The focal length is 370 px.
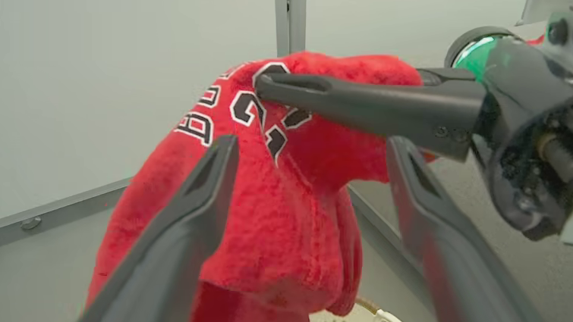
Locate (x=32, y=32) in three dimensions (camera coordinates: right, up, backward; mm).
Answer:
(-416, 210, -600)

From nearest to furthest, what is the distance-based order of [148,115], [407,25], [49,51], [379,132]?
[379,132]
[49,51]
[148,115]
[407,25]

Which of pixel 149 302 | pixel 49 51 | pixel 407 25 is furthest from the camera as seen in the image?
pixel 407 25

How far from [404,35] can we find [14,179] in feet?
3.229

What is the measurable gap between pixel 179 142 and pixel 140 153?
2.355 ft

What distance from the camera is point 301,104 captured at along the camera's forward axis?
138 millimetres

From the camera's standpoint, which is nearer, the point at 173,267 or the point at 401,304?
the point at 173,267

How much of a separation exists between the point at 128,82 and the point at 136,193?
644 mm

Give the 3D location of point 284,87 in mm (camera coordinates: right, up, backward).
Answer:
(0, 28, -137)

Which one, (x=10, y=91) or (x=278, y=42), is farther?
(x=278, y=42)

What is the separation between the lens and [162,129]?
31.66 inches

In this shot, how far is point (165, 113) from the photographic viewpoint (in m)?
0.793

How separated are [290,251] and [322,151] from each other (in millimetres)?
44

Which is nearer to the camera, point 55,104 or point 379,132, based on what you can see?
point 379,132

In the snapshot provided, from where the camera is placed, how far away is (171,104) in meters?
0.789

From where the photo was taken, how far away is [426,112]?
4.78 inches

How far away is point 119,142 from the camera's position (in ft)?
2.547

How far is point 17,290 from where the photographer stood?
0.703 m

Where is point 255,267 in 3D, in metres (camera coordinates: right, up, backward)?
(-0.010, -0.036, -0.131)

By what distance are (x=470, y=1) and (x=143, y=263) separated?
4.241 ft

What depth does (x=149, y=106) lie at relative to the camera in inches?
30.18

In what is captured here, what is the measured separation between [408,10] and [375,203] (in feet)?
2.010

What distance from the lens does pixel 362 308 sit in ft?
1.642
